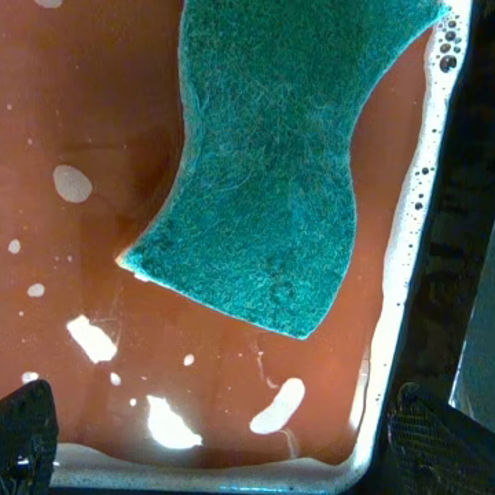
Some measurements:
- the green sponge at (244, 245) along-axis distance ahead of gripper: 4.9 centimetres.
